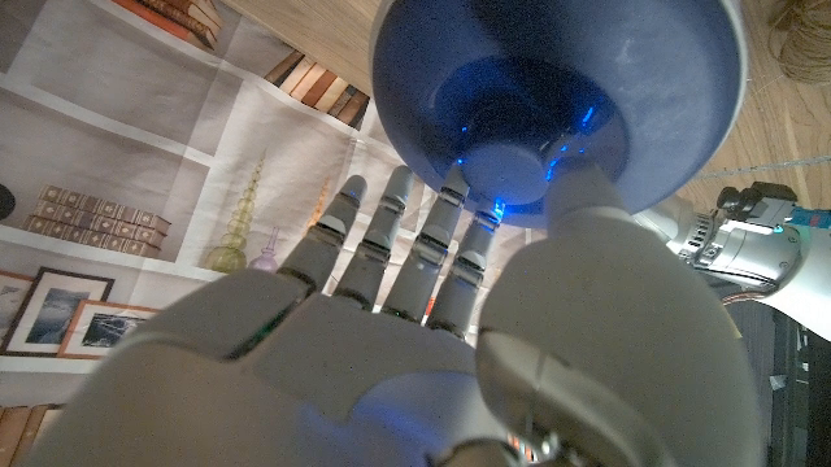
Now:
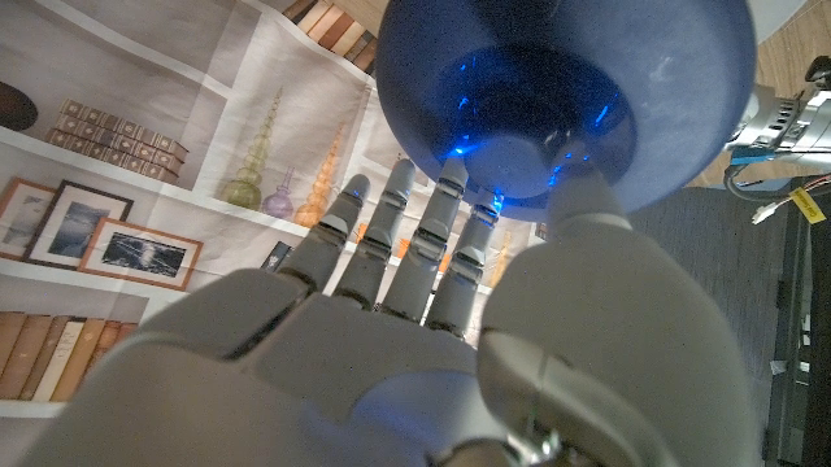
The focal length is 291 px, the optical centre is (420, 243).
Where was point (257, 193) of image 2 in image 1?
[242, 258]
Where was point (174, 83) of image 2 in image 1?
[155, 158]
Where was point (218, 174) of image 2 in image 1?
[202, 242]
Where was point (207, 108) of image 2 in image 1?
[188, 178]
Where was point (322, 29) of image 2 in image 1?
[305, 87]
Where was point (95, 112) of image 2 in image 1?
[74, 195]
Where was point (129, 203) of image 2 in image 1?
[110, 282]
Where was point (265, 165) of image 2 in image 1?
[249, 228]
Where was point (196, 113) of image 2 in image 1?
[178, 185]
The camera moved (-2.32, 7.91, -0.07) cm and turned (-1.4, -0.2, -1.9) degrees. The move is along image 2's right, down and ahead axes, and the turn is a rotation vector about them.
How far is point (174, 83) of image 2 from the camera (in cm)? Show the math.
In image 1: (155, 158)
Lens distortion: small, but non-square pixels can throw off triangulation
Depth by eye ≈ 43.2 cm
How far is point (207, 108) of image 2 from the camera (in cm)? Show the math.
In image 1: (188, 178)
Lens distortion: small, but non-square pixels can throw off triangulation
Depth by eye ≈ 45.4 cm
